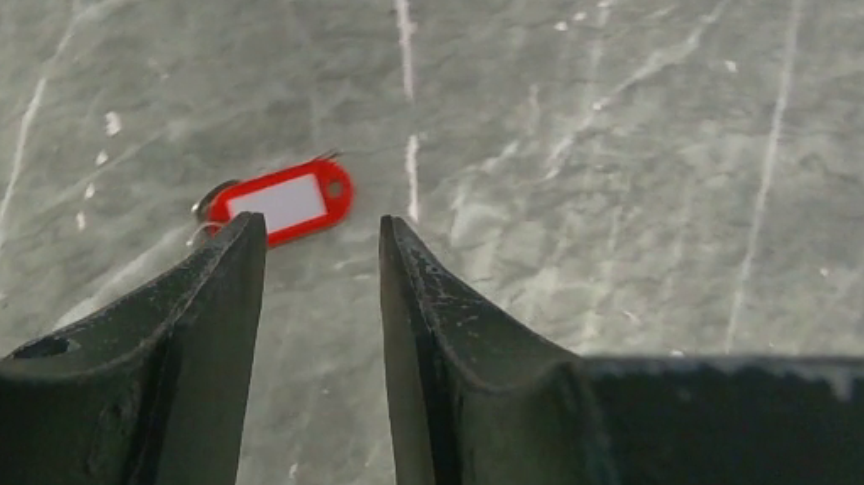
Query: To center the gripper on the red-tagged key at pixel (306, 196), go left or right?
Result: Left.
Query: How far in front of the end effector tip, along its axis, is the red-tagged key at pixel (306, 196)? No need to be exact. Write numbers in words.
Result: Five centimetres.
